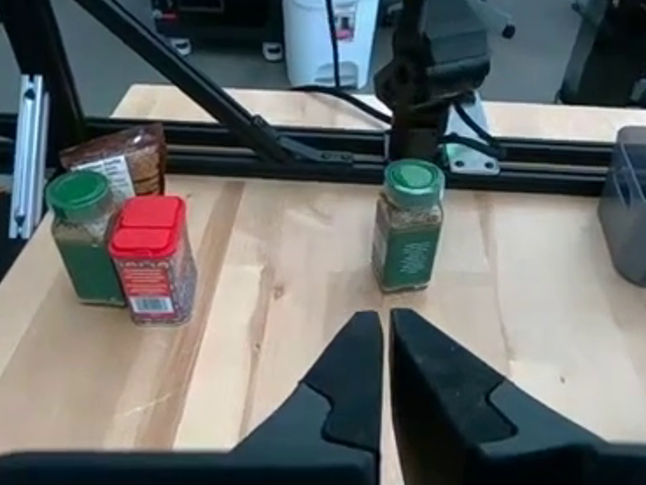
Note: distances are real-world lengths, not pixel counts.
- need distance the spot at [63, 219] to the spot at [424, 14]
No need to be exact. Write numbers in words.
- thirty-three centimetres
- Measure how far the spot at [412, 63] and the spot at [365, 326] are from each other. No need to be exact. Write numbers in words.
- forty-three centimetres
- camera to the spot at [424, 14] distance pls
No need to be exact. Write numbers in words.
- forty-seven centimetres
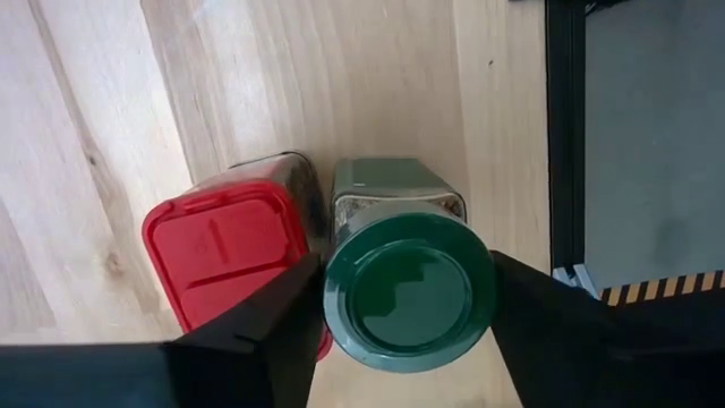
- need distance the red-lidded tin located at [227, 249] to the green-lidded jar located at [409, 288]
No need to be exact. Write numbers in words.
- six centimetres
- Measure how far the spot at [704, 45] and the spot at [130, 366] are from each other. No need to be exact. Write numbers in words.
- twenty-six centimetres
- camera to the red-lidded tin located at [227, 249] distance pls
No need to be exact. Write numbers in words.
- eleven centimetres
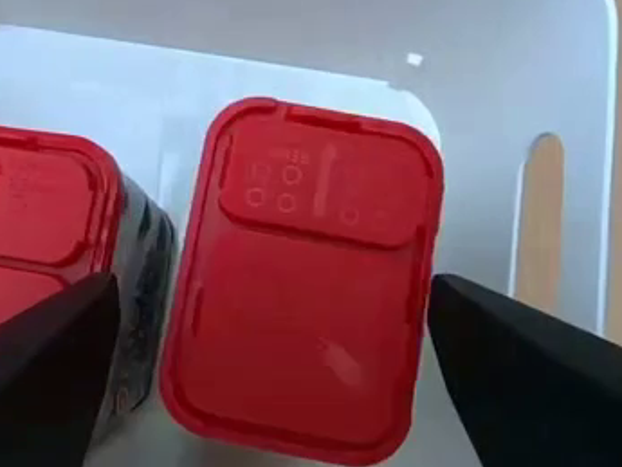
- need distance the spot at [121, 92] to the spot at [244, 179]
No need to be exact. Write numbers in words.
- ten centimetres
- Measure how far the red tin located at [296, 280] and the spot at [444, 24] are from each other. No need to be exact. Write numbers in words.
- ten centimetres
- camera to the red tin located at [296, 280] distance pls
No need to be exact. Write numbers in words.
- eleven centimetres
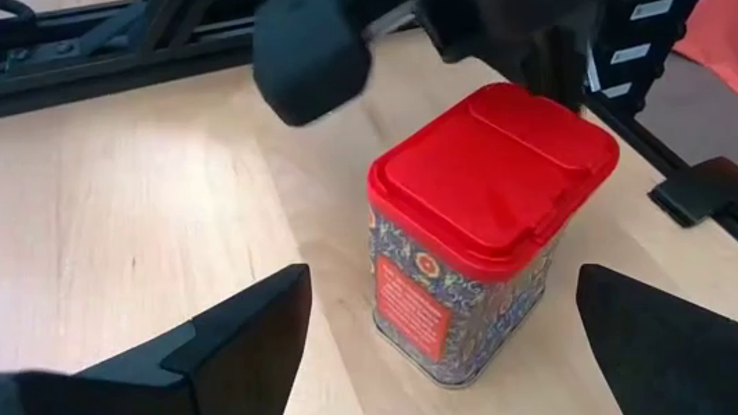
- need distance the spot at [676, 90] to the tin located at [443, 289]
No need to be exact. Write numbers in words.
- one hundred ninety-one centimetres
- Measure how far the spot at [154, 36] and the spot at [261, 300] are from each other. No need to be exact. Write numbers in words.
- twenty-three centimetres
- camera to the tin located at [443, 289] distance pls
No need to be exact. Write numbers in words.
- eleven centimetres
